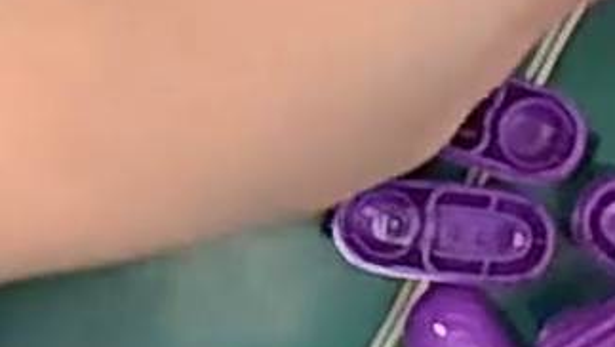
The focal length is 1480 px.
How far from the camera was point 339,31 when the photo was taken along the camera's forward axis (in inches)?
6.53

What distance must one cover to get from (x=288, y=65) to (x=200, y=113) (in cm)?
1.1

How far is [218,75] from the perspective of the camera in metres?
0.16

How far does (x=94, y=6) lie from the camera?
158 millimetres

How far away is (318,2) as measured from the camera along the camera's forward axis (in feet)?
0.54

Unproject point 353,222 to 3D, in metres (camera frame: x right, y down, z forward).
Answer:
(0.007, 0.008, 0.240)

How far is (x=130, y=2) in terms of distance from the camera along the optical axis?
15.9cm

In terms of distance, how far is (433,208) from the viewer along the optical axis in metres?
0.24

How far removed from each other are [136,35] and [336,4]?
2.3 centimetres

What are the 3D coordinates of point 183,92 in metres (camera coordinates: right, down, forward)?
(-0.014, -0.009, 0.162)

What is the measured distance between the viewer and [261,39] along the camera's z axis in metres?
0.16

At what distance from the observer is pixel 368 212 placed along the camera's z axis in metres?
0.24

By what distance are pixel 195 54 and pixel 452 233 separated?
3.47 inches

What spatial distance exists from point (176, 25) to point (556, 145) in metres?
0.10

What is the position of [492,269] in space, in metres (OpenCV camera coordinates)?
(0.029, 0.015, 0.241)

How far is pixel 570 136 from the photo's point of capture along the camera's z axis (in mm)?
238
